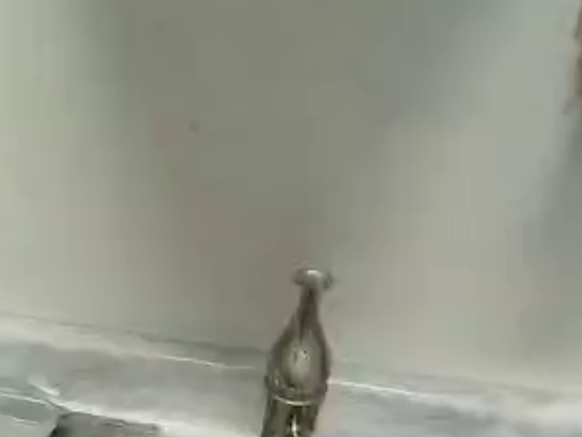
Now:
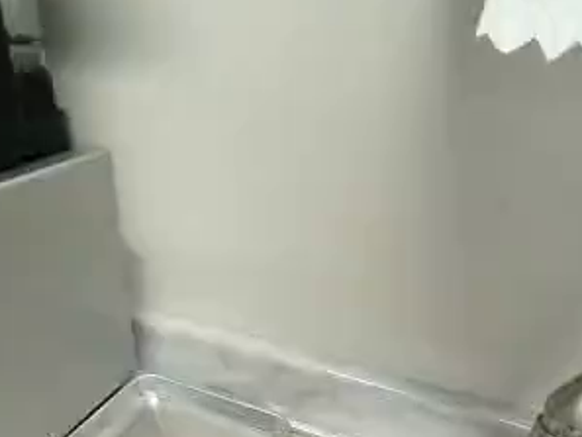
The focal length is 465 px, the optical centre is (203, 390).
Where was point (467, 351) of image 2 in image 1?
[217, 304]
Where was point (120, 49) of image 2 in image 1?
out of view
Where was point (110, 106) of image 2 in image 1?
out of view
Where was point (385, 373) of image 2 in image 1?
[148, 337]
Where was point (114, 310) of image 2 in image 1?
out of view
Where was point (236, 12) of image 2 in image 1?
out of view
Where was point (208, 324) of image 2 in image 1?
out of view
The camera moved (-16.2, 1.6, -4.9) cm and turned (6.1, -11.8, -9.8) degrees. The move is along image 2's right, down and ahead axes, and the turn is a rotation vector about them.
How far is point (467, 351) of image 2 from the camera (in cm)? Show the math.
Same point in image 1: (217, 304)
Lens distortion: small
Corrected for the turn = (217, 304) rotated by (-6.1, 11.8, 9.8) degrees = (324, 364)
Parallax in x = 324 - 467 = -143 px
Pixels from centre = 324 - 203 = 121 px
Depth = (focal length × move right - pixels from centre × move ahead) / parallax = (465 × (-16.2) - 121 × (-4.9)) / (-143) = (-7533 - (-592.9)) / (-143) = -6940.1 / (-143) = 48.5 cm
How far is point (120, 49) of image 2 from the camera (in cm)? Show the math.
Same point in image 1: out of view, so can't triangulate
Depth by eye ≈ 47.7 cm
